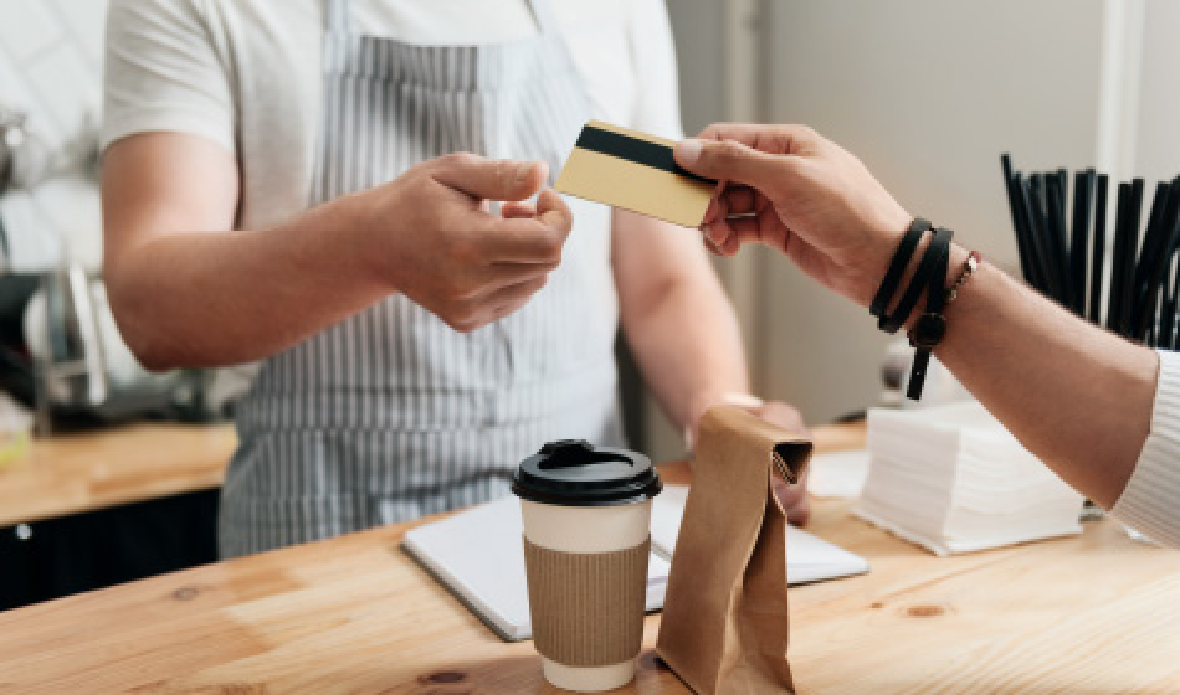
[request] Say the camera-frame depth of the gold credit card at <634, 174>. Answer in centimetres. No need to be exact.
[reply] About 106 cm.
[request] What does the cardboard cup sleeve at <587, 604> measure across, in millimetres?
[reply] That'd be about 66 mm.
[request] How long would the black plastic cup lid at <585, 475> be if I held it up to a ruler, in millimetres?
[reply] Maybe 84 mm.
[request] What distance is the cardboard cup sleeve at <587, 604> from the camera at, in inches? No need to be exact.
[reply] The camera is 38 in from the cardboard cup sleeve at <587, 604>.
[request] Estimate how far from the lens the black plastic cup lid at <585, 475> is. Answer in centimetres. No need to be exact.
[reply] About 97 cm from the camera.
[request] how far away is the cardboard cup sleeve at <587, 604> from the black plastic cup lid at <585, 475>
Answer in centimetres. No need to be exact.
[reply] Looks like 8 cm.
